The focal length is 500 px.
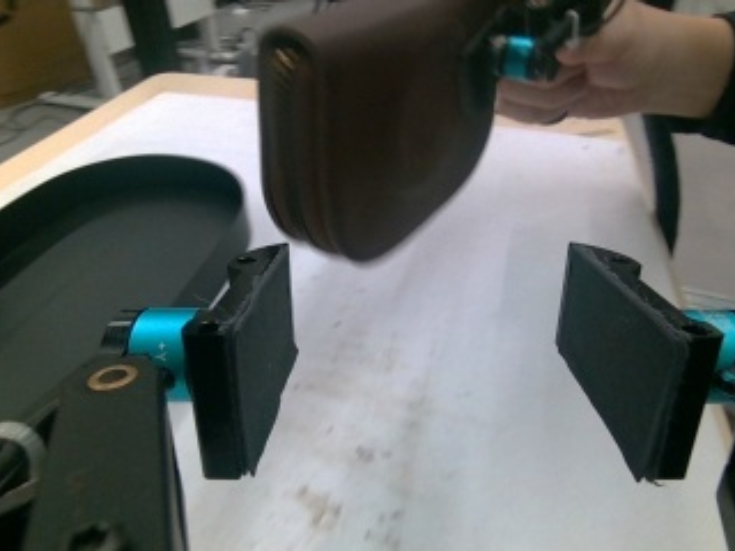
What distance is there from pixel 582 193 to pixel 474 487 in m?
0.274

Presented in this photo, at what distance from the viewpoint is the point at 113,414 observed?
61 millimetres

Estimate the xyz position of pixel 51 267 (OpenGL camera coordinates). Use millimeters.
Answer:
(-206, 5, -330)

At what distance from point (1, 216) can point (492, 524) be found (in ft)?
1.127

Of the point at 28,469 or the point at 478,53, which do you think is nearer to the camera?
the point at 28,469

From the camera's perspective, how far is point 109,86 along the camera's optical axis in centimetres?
199.2

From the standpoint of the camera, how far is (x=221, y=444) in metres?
0.079

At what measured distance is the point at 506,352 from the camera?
271 millimetres

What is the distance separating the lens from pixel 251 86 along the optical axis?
60.0 centimetres

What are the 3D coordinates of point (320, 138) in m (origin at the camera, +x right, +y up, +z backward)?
(-0.012, 0.036, -0.131)

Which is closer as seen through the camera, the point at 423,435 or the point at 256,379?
the point at 256,379

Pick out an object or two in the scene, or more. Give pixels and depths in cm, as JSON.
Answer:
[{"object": "pouch", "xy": [380, 113], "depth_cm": 14.4}]

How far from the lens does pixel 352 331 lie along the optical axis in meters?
0.284

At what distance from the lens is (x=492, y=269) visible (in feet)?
1.069

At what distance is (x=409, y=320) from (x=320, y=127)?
177 millimetres

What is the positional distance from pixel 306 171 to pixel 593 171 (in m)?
0.366

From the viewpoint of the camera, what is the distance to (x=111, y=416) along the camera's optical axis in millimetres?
61
